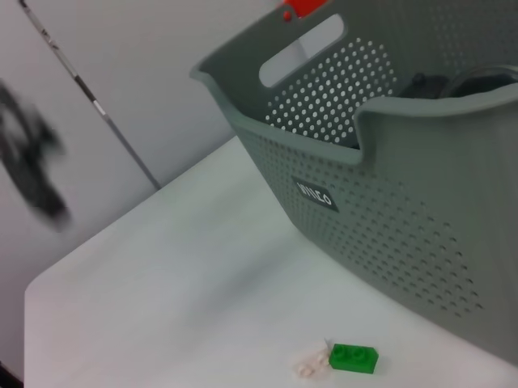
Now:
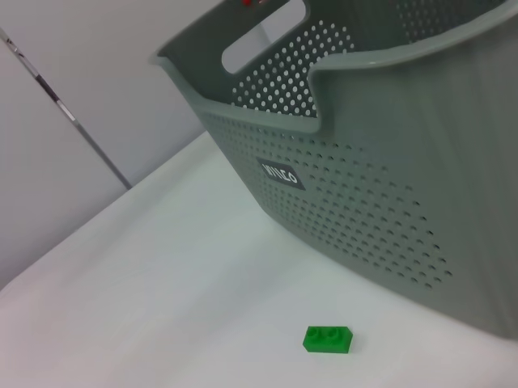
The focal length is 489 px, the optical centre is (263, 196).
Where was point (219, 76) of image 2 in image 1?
[256, 90]
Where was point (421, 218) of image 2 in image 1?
[457, 253]
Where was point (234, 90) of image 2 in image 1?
[269, 103]
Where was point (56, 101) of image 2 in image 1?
[92, 101]
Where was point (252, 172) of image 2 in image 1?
[285, 188]
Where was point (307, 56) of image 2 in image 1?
[342, 72]
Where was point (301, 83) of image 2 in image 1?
[335, 98]
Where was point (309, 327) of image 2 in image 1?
[335, 345]
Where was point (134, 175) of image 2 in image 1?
[164, 176]
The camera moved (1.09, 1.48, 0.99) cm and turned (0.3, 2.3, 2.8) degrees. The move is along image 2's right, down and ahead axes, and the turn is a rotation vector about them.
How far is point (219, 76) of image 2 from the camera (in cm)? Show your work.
Match in image 1: (256, 90)
Lens distortion: small
Without the rotation = (256, 90) rotated by (-0.3, -2.3, -2.8) degrees = (231, 93)
Parallax in y = 93 - 76 = 17 px
Pixels from centre = 93 - 196 = -103 px
Depth = (focal length * move down - pixels from centre * move ahead) / parallax = (489 * 1.48 - (-103) * 0.99) / 17 = (723.72 - (-101.97)) / 17 = 825.69 / 17 = 48.6 cm
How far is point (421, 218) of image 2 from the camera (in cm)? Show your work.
Match in image 1: (457, 253)
Lens distortion: small
Without the rotation = (457, 253) rotated by (-0.3, -2.3, -2.8) degrees = (437, 246)
Parallax in y = 246 - 218 = 28 px
Pixels from centre = 246 - 196 = 50 px
Depth = (focal length * move down - pixels from centre * move ahead) / parallax = (489 * 1.48 - 50 * 0.99) / 28 = (723.72 - 49.5) / 28 = 674.22 / 28 = 24.1 cm
